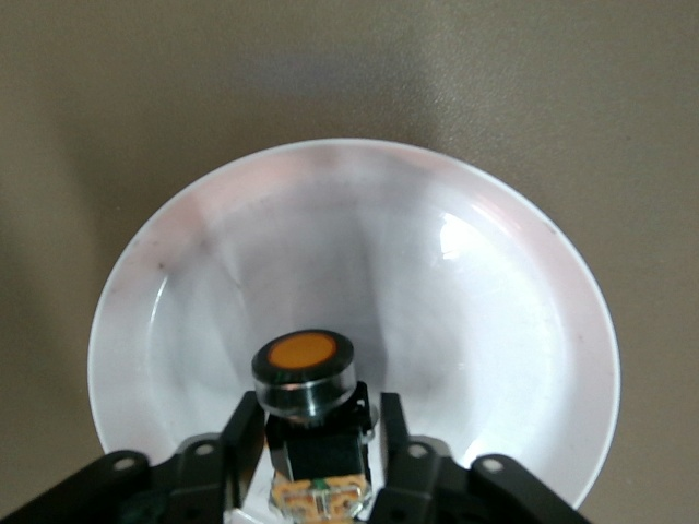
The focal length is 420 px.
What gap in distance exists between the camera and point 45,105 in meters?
0.142

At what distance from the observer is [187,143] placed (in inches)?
5.68

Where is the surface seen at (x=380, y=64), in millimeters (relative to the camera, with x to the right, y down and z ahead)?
(9, -64, 136)

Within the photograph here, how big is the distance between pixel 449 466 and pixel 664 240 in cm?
11.0

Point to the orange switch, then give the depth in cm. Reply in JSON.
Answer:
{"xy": [307, 361], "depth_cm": 13.4}

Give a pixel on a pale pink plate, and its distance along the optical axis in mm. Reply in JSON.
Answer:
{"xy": [524, 274], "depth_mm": 143}

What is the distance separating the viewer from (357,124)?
5.57 inches

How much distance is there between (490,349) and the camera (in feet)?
0.502

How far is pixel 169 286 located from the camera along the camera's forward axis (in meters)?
0.150

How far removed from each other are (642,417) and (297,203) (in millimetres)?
158

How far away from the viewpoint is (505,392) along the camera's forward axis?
15.7 cm

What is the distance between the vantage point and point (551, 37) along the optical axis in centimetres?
13.3

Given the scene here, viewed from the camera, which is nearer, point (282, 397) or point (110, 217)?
point (282, 397)

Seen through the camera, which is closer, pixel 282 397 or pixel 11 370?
pixel 282 397

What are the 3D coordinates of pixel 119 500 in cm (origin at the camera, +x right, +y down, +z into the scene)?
(-5.5, 5.6, 9.9)

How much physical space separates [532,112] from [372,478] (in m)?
0.148

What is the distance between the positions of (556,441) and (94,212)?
19.0 cm

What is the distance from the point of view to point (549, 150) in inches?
5.57
